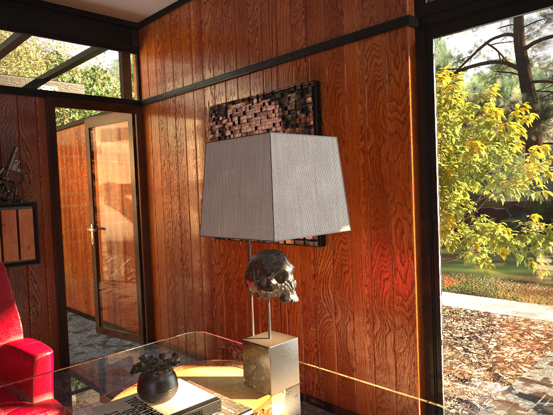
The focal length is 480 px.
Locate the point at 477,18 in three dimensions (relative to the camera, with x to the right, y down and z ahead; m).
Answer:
(0.84, -0.79, 2.00)

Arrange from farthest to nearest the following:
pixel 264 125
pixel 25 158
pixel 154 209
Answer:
pixel 154 209 > pixel 25 158 > pixel 264 125

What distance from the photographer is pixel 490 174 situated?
2.01 meters

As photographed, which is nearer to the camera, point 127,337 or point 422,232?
point 422,232

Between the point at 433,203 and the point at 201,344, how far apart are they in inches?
47.0

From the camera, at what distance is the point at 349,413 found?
124 cm

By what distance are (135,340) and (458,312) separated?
2.78m

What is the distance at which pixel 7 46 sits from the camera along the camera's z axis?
10.4ft

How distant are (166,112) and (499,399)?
281cm

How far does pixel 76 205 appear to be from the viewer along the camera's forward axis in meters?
4.87

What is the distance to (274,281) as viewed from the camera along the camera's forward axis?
1.37 meters

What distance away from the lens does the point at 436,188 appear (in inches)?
85.7

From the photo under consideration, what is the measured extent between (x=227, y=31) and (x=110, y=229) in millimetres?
2020

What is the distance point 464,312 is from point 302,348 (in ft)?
3.21

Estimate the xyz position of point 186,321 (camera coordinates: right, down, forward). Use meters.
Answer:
(-0.67, 0.85, 3.56)

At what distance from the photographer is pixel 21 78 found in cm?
323

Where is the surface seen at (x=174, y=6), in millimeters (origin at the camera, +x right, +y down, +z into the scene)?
(-724, -1431, 3407)

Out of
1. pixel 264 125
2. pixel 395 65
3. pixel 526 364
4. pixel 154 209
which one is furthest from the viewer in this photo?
pixel 154 209

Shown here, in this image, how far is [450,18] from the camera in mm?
2072

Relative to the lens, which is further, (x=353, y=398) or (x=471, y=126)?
(x=471, y=126)

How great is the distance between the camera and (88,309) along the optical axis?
4814 mm

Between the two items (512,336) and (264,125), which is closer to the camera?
(512,336)

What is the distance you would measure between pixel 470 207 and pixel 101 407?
1.63 meters
